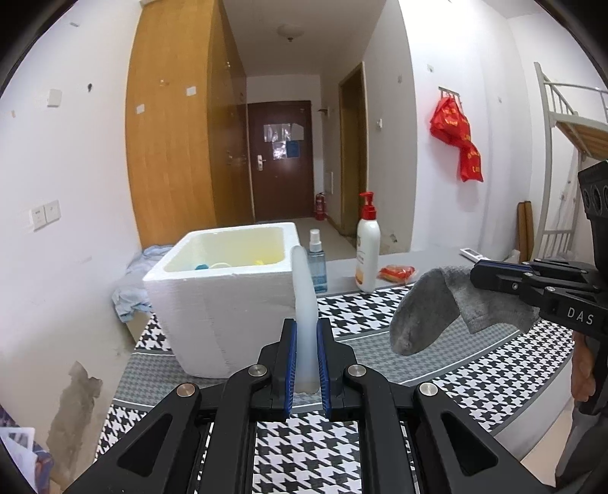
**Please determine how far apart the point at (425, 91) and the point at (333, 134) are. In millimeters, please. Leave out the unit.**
2004

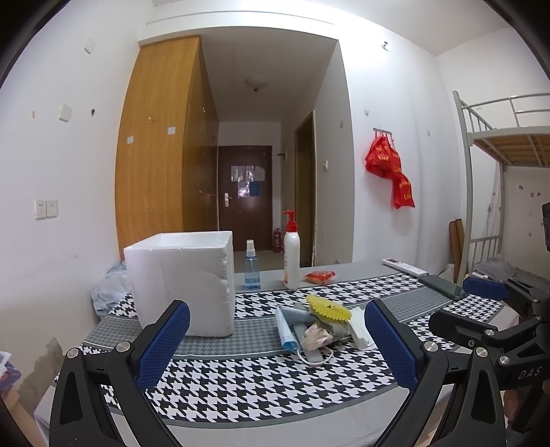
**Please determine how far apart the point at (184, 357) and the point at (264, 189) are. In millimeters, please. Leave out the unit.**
3889

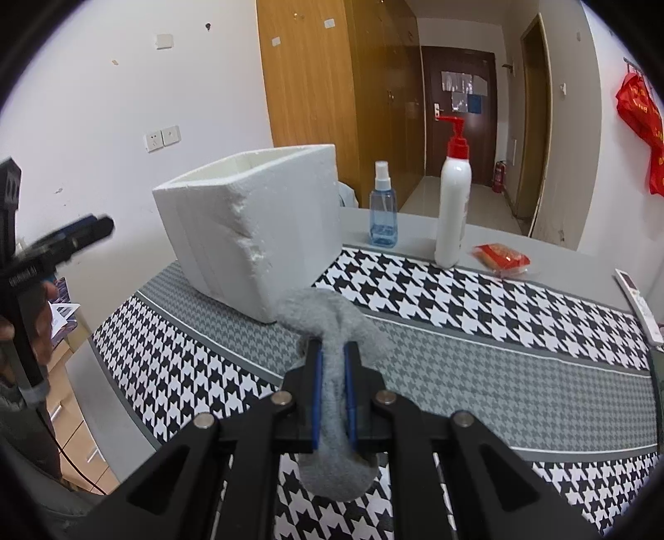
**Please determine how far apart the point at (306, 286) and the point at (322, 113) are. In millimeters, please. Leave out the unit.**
1310

